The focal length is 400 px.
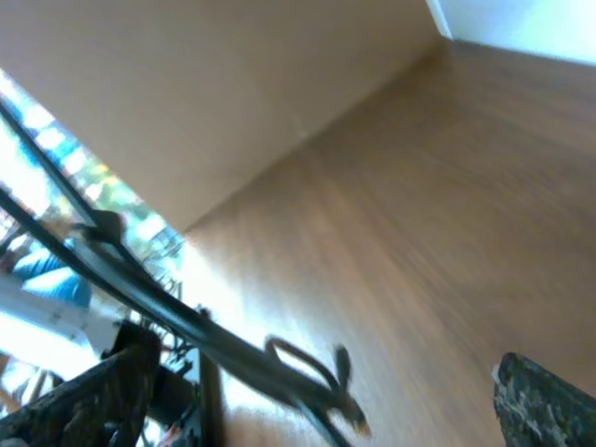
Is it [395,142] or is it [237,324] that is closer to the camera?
[237,324]

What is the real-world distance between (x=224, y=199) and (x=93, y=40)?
42.3 centimetres

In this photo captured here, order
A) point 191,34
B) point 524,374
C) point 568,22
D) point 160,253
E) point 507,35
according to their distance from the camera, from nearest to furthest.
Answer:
point 524,374, point 568,22, point 507,35, point 191,34, point 160,253

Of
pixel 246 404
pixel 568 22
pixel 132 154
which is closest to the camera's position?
pixel 246 404

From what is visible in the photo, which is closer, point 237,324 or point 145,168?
point 237,324

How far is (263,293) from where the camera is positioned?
2.193 feet

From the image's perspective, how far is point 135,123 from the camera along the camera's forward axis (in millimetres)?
898

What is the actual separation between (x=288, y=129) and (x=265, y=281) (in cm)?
42.8

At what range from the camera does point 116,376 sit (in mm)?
81

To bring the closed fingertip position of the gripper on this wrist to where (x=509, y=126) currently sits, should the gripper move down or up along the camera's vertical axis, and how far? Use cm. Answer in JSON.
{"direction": "up", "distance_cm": 18.5}

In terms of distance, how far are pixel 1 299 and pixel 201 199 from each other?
606 millimetres

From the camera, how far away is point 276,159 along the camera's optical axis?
0.999 m

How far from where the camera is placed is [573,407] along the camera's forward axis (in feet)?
0.212

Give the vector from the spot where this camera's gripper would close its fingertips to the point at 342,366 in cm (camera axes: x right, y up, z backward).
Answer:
(4.7, -13.6, -38.4)

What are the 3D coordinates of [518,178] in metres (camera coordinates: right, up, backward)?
(0.293, 0.060, -0.515)

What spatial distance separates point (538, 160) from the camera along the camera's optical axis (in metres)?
0.514

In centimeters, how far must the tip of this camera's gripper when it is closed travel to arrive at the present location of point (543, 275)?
40.0

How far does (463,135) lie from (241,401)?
0.524m

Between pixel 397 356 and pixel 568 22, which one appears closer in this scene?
pixel 397 356

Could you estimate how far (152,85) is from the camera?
86.6 cm

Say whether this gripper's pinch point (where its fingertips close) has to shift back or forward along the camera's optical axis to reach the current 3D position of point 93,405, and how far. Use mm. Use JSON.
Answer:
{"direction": "back", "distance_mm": 21}

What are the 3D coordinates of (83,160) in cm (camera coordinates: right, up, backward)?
(-123.5, 36.4, -241.7)

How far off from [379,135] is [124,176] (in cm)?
58.2

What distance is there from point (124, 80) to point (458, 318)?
787 mm

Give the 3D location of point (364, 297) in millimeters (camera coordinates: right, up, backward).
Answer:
(89, -98, -533)

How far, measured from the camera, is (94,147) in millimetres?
905

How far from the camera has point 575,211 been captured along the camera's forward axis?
1.414ft
